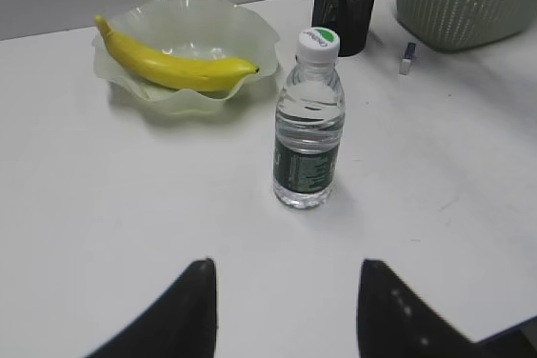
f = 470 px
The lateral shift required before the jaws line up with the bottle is 2 centimetres right.
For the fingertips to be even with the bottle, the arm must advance 26 centimetres.
